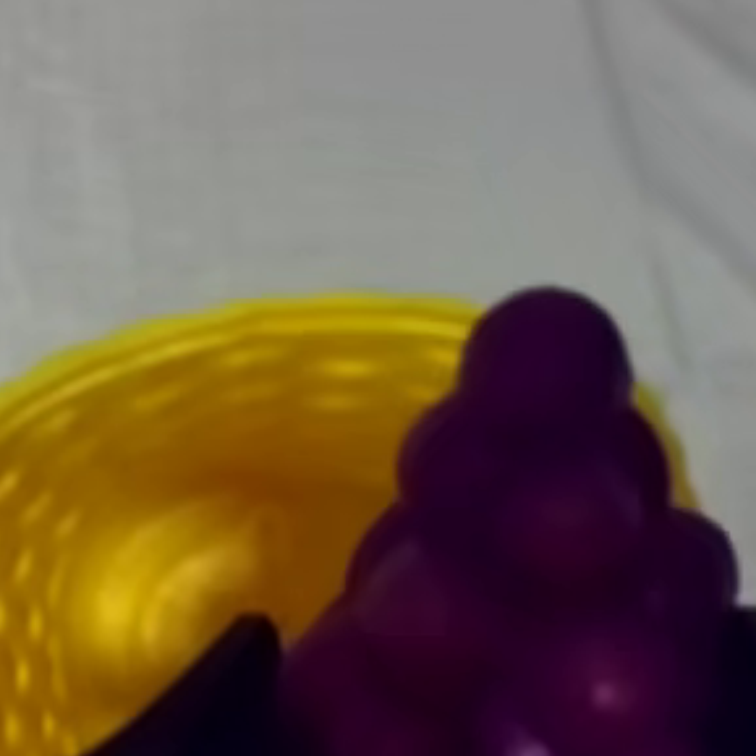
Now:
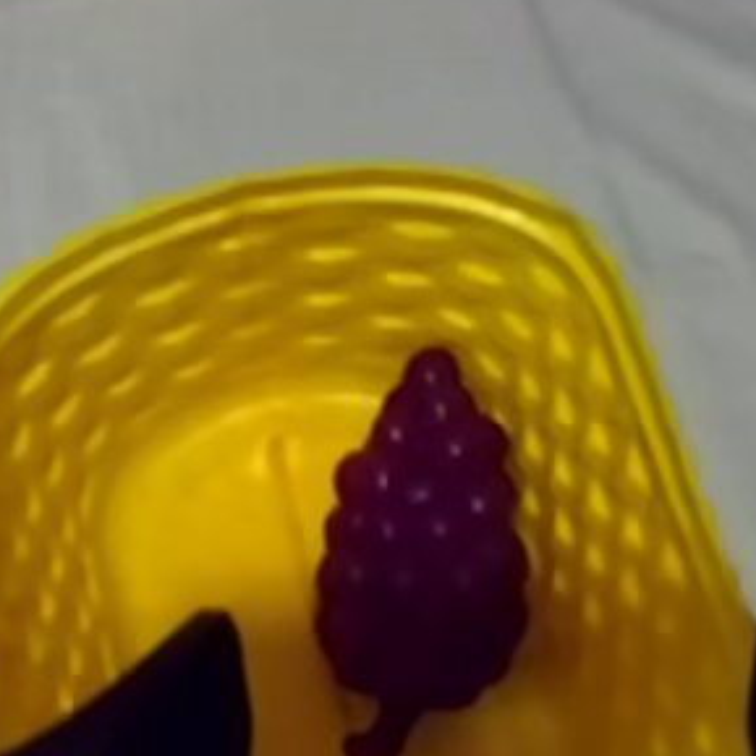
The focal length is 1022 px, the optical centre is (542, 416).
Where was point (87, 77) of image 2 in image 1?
[86, 59]
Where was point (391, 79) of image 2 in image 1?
[428, 102]
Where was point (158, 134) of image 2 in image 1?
[160, 140]
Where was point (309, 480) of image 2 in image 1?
[305, 565]
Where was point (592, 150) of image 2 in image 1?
[641, 213]
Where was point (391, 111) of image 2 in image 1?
[424, 141]
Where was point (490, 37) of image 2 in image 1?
[543, 62]
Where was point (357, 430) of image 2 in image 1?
[354, 523]
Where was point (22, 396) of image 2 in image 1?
out of view
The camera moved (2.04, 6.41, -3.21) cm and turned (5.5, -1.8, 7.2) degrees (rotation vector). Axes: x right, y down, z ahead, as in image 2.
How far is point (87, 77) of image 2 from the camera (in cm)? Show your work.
Match in image 1: (86, 59)
Lens distortion: too large to triangulate
Depth by eye ≈ 37.9 cm
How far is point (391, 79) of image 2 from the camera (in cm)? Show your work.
Match in image 1: (428, 102)
Lens distortion: too large to triangulate
Depth by eye ≈ 40.1 cm
